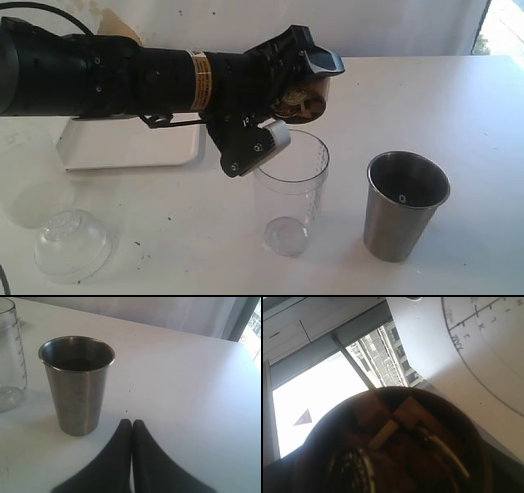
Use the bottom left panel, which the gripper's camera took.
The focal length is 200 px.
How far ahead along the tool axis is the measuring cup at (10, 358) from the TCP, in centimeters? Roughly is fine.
18 cm.

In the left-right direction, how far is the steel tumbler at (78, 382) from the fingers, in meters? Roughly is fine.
Left: 0.06 m.

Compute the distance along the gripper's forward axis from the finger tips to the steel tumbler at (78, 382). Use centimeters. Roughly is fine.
11 cm.

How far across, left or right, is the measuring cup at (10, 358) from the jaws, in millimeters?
Left: 164 mm.

